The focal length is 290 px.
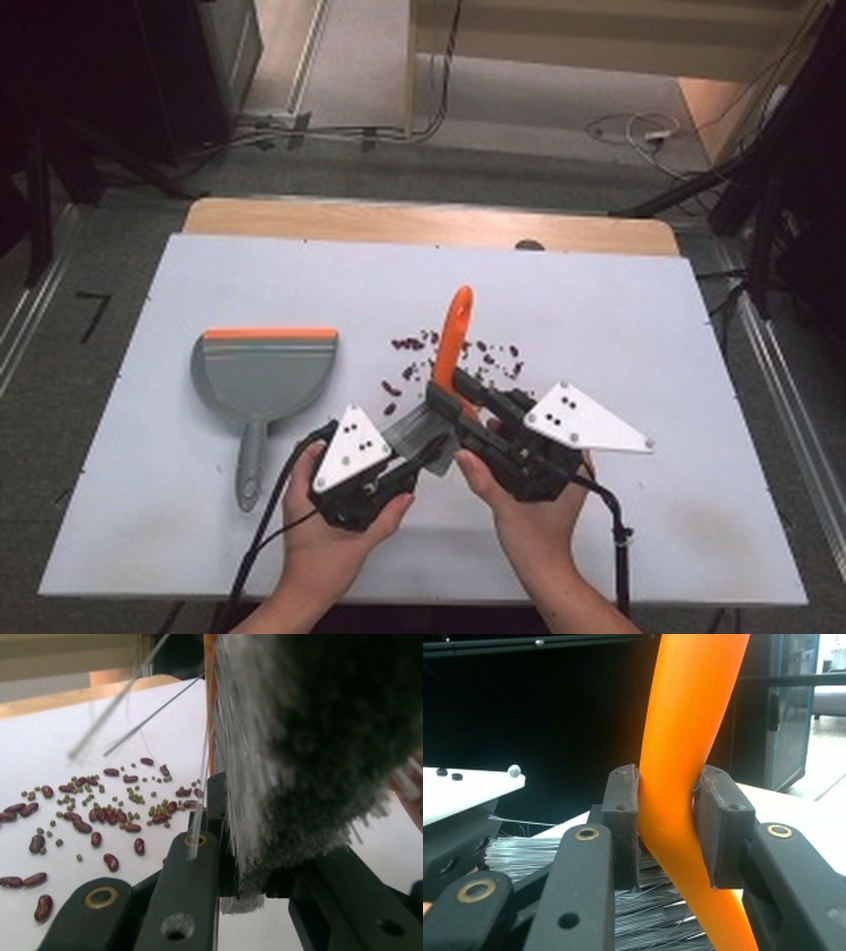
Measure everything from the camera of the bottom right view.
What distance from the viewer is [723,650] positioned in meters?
0.08

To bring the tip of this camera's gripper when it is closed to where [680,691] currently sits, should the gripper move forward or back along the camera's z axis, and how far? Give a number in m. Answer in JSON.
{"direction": "back", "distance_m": 0.027}

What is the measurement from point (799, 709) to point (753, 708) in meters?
0.46

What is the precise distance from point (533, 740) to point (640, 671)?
0.54m

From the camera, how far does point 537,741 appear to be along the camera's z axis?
107.9cm

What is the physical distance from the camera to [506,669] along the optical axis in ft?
3.21

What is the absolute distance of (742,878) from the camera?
8.1 cm

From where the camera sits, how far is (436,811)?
112mm

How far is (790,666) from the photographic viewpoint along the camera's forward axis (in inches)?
57.50

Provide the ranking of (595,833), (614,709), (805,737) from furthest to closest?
(805,737) > (614,709) > (595,833)

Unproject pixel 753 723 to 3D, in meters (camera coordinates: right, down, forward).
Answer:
(0.596, -0.345, 1.404)

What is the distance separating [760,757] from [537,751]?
112.4cm

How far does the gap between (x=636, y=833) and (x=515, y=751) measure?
1.08 metres

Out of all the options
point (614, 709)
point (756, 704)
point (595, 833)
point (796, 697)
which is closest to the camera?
point (595, 833)

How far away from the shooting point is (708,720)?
88 millimetres

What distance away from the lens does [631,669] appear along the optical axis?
120.7cm

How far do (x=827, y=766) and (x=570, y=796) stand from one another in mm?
2016

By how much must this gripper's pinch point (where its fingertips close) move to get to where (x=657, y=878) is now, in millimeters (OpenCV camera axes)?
(16, 97, 237)

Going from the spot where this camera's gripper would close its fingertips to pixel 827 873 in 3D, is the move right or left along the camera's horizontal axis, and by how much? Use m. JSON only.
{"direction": "right", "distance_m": 0.026}

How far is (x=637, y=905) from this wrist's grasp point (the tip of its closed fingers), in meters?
0.24

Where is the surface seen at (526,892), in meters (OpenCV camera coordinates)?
(-0.025, 0.023, 0.068)

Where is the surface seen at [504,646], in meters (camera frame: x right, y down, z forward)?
(-0.417, -0.469, 0.929)

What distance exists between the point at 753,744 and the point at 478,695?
1.24 meters

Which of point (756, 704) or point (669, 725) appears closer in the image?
point (669, 725)

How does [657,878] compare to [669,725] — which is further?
[657,878]

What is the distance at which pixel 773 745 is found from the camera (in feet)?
4.99

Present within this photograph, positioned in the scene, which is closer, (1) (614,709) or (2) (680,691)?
(2) (680,691)
